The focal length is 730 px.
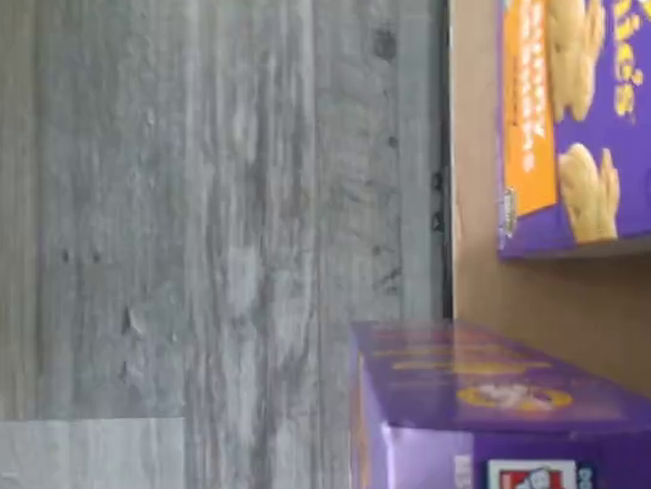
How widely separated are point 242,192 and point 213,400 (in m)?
0.12

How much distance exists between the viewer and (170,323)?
411 millimetres

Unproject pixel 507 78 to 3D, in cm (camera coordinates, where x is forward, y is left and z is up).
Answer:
(33.1, -8.1, 7.4)

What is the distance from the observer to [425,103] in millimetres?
427

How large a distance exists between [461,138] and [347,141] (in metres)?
0.09

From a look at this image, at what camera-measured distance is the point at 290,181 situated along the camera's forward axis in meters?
0.42

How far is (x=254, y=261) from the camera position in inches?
16.37

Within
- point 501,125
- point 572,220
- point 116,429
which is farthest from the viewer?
point 116,429

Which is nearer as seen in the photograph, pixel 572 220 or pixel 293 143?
pixel 572 220

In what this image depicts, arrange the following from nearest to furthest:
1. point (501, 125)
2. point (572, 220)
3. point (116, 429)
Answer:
point (572, 220) < point (501, 125) < point (116, 429)

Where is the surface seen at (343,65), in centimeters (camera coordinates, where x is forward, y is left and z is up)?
(42.6, -1.1, 10.3)

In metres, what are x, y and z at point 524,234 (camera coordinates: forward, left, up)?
(0.308, -0.083, 0.004)

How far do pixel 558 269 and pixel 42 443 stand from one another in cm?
28.8

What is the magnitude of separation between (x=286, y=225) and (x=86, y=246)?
11.2cm

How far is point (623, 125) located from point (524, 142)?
0.09m

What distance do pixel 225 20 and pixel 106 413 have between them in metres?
0.23

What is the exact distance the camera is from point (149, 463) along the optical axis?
0.41 meters

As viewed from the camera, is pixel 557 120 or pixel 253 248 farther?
pixel 253 248

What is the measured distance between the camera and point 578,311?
352 mm

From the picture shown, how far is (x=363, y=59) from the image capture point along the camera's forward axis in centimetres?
42.7

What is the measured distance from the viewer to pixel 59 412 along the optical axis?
405 millimetres

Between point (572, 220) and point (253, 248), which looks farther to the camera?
point (253, 248)

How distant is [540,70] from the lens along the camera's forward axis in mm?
284
